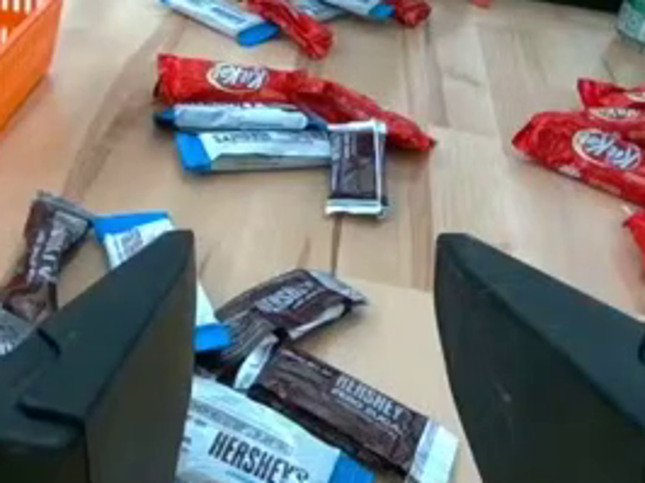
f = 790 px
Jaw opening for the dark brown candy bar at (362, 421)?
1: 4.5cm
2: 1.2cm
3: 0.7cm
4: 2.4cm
4
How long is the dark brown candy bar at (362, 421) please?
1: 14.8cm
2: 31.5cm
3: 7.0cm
3
